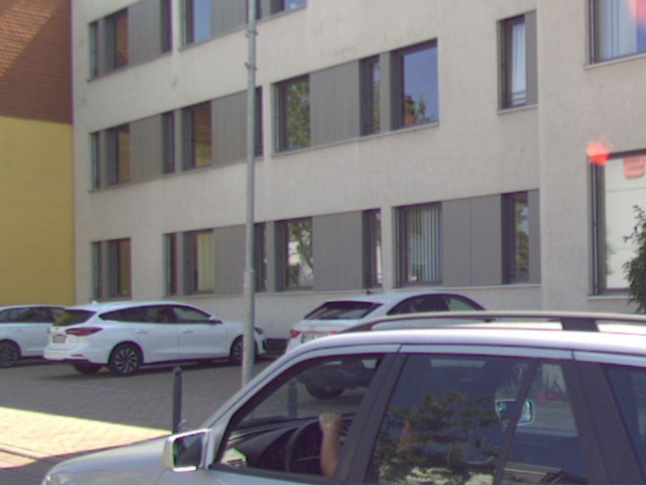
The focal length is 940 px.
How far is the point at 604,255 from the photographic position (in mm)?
13294

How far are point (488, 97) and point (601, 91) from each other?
206 inches

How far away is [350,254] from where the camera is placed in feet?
69.6

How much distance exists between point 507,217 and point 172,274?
12.5 metres

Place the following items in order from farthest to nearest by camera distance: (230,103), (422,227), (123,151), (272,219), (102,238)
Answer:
1. (123,151)
2. (102,238)
3. (230,103)
4. (272,219)
5. (422,227)

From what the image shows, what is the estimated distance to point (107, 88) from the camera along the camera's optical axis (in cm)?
3008

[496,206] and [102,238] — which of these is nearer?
[496,206]

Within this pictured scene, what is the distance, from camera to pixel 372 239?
21.2 meters

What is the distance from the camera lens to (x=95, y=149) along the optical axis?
1229 inches

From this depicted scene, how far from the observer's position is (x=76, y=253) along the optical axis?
31447 mm

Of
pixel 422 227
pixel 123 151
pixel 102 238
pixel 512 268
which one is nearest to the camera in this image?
pixel 512 268

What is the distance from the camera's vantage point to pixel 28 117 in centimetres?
3117

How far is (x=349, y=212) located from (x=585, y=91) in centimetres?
879

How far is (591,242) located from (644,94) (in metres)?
2.17

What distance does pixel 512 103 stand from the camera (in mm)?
17937

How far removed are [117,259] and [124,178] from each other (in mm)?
3528

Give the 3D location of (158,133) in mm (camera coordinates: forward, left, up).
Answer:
(27751, 4329, 2902)

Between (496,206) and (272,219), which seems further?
(272,219)

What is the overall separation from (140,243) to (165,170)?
2216 millimetres

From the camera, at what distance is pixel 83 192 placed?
3123 centimetres

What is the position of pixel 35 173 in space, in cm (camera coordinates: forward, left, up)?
(3121, 846, 201)

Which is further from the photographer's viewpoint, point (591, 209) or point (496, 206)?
point (496, 206)

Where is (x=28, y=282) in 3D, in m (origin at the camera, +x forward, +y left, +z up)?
(30.86, 8.60, -1.24)
